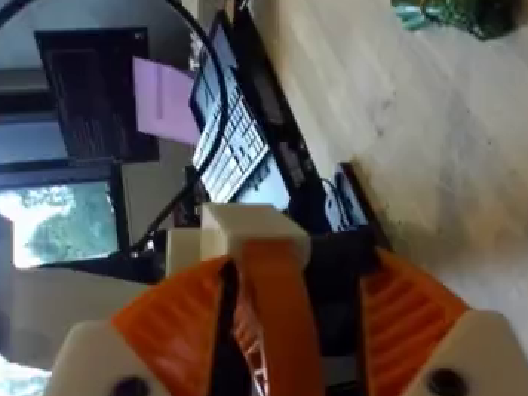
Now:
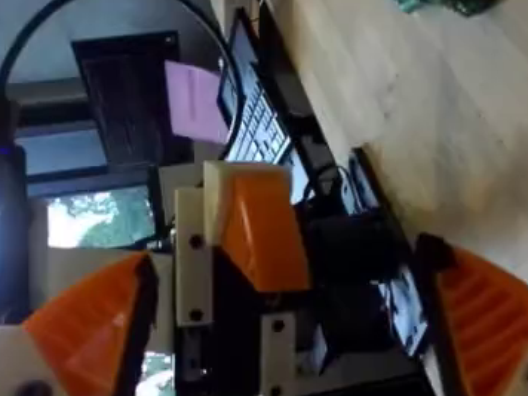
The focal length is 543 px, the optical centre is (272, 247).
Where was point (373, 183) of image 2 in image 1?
[361, 200]
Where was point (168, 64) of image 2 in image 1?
[136, 61]
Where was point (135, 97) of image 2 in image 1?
[100, 91]
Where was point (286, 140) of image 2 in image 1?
[265, 147]
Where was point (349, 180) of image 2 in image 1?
[334, 194]
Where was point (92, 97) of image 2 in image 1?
[55, 90]
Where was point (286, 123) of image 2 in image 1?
[265, 130]
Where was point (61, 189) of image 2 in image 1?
[16, 180]
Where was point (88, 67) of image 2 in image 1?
[51, 59]
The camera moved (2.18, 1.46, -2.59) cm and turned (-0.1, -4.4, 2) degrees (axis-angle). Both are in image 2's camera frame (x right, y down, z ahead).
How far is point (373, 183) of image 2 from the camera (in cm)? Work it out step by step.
Same point in image 1: (361, 200)
Lens distortion: small
With the camera's turn undone = (361, 200) rotated by (0.1, 4.4, -2) degrees = (403, 194)
Shift in x = 403 - 373 = 30 px
Pixels from centre = 403 - 272 = 131 px
Depth = (focal length * move right - pixels from centre * move ahead) / shift = (543 * 2.18 - 131 * (-2.59)) / 30 = (1183.74 - (-339.29)) / 30 = 1523.03 / 30 = 50.8 cm
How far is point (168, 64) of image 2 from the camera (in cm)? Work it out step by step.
Same point in image 1: (136, 61)
Lens distortion: small
With the camera's turn undone = (136, 61) rotated by (0.1, 4.4, -2) degrees = (173, 67)
Shift in x = 173 - 168 = 5 px, too small to triangulate
Estimated depth: about 204.9 cm
